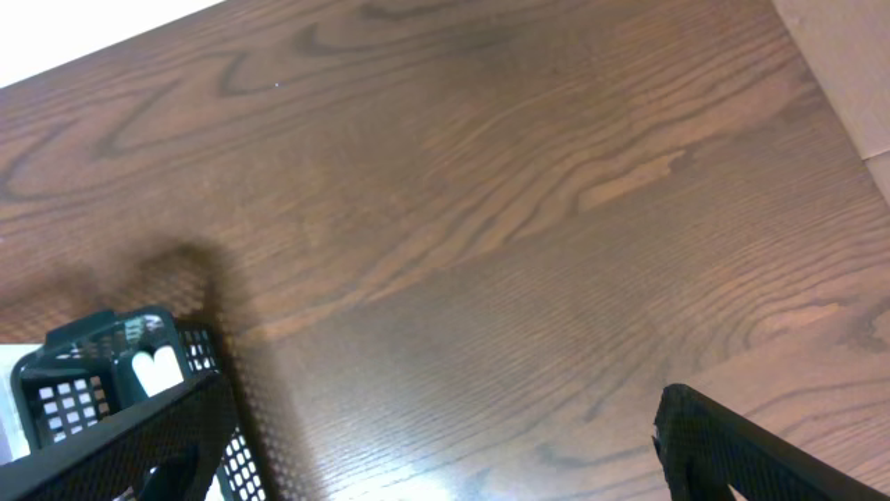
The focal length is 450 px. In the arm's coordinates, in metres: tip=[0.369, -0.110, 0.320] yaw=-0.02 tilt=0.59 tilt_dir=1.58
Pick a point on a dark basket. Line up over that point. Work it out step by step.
Dark basket: pixel (75, 383)
Spot straight below the gripper: (449, 343)
Gap right in the picture ≈ -0.316 m
Gap up in the picture ≈ -0.034 m
Picture right, in the arm's axes = (cos(yaw), sin(yaw)) = (cos(-0.02), sin(-0.02)) = (1.000, -0.020)
Picture up, in the arm's axes = (-sin(yaw), cos(yaw)) = (0.020, 1.000)
Move = gap right × picture right + gap up × picture up = -0.316 × (1.000, -0.020) + (-0.034) × (0.020, 1.000) = (-0.317, -0.028) m
New position = tip + move = (0.369, -0.110) + (-0.317, -0.028) = (0.052, -0.138) m
Distance to move = √((-0.317)² + (-0.028)²) = 0.318 m
Lined up before the move (within 0.02 m)? 0.318 ≥ 0.02, so no
